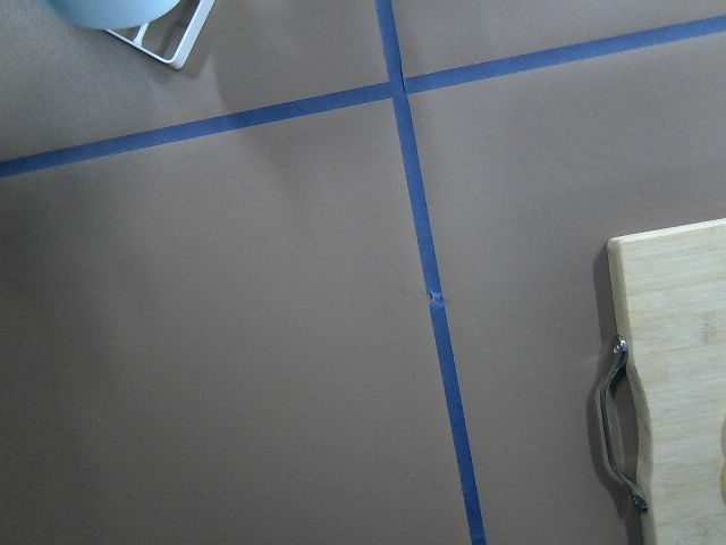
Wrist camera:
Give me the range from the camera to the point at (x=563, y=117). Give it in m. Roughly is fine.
approx. 0.33 metres
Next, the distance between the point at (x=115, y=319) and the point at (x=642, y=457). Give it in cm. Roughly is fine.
approx. 36 centimetres
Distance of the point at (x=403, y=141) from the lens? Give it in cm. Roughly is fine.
approx. 33 centimetres
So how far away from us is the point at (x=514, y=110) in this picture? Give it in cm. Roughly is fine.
approx. 33 centimetres
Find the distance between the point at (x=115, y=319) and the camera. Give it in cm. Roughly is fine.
approx. 35 centimetres
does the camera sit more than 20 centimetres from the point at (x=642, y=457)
yes
